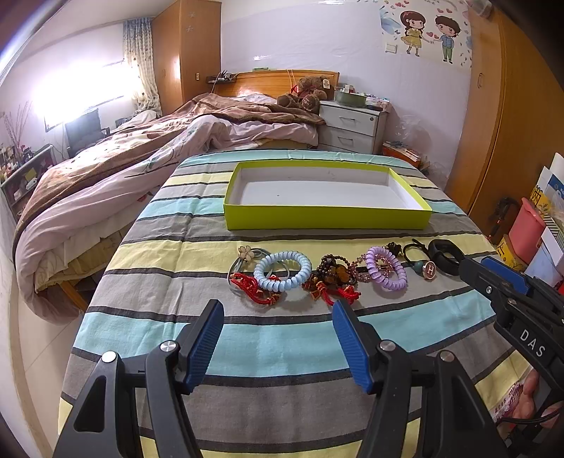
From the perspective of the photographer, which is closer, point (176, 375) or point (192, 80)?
point (176, 375)

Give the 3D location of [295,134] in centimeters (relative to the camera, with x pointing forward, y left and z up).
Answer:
(111.5, -9.2, 63.7)

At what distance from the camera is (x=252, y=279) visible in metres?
0.180

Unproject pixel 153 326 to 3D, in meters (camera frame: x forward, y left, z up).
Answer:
(0.154, 0.108, -0.069)

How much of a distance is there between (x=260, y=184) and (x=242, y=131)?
755 mm

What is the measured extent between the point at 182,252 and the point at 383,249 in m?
0.218

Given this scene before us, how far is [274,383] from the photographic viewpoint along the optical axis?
0.426 ft

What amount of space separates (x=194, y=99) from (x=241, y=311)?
2.393 metres

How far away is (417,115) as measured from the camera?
118.0 centimetres

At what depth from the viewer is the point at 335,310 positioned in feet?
0.375

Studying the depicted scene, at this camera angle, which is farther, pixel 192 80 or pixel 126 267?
pixel 192 80

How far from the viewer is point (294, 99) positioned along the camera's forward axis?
1.302 meters

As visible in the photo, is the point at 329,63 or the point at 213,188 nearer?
the point at 213,188

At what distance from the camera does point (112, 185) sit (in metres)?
0.483

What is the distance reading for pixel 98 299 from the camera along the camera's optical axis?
6.48 inches

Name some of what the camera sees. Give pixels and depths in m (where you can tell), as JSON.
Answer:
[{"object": "white nightstand", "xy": [353, 126], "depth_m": 1.156}, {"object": "purple spiral tie", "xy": [374, 260]}, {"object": "black band", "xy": [444, 255]}, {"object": "striped cloth", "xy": [268, 338], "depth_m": 0.157}, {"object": "red cord knot", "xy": [252, 287]}, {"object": "unmade bed", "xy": [106, 183], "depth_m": 0.482}]

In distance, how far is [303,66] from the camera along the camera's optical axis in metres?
1.447

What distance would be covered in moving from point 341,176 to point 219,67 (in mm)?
2619
